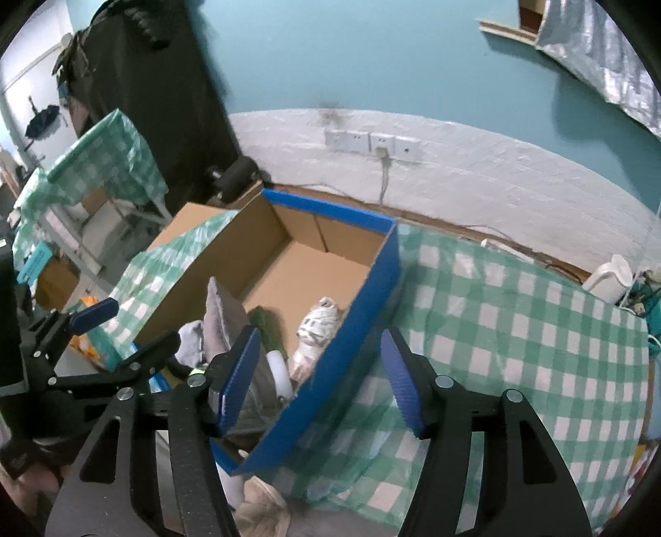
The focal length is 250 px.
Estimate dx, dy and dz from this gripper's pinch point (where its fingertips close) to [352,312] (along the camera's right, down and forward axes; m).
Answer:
(0.028, 0.005, 0.100)

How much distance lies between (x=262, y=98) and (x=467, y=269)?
3.012 feet

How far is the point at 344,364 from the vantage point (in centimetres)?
27.3

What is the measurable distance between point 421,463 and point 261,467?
0.177 meters

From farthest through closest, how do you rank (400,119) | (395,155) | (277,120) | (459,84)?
1. (277,120)
2. (395,155)
3. (400,119)
4. (459,84)

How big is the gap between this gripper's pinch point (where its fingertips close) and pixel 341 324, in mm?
88

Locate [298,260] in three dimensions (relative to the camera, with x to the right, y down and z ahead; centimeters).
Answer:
(-3.6, -1.3, 42.2)

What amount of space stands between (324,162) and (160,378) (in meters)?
0.911

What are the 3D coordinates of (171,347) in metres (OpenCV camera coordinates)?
(-0.100, 0.054, 0.144)

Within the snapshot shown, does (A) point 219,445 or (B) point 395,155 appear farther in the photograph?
(B) point 395,155

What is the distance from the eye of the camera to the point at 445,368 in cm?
27.6

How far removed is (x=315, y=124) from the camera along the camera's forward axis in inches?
32.12

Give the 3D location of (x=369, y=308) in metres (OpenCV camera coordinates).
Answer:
(0.054, 0.045, 0.276)

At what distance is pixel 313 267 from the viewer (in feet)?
1.331

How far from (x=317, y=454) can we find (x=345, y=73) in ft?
2.880

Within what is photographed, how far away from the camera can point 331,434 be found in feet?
0.806

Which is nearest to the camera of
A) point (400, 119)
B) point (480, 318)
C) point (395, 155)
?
point (480, 318)

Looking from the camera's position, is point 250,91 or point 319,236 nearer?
point 319,236

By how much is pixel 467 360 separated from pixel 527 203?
2.117ft

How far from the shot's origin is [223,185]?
980 mm

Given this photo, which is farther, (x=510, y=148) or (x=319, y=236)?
(x=510, y=148)

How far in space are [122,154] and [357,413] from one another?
2.786ft

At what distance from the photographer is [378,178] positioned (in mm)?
872

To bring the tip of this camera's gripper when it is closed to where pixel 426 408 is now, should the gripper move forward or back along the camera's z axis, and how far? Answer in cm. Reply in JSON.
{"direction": "back", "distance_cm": 6.1}

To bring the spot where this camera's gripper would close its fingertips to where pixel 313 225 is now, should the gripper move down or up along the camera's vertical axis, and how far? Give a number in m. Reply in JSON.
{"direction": "up", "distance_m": 0.098}

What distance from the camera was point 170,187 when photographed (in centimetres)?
87.5

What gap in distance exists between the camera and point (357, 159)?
84.9 centimetres
